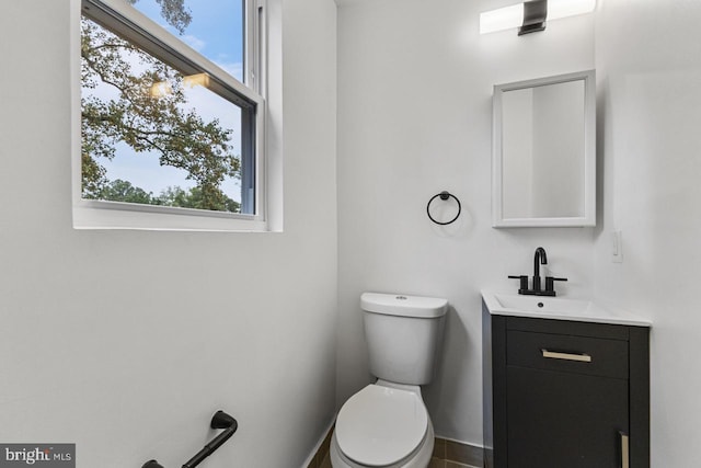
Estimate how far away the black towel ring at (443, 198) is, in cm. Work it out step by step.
Endpoints: (425, 208), (462, 208)
Real span ≈ 19.7 cm
Apparent span = 462 - 425 = 37 px
Focal length ≈ 310 px
Distance = focal length · real span / apparent span = 310 · 19.7 / 37 = 165.1 cm
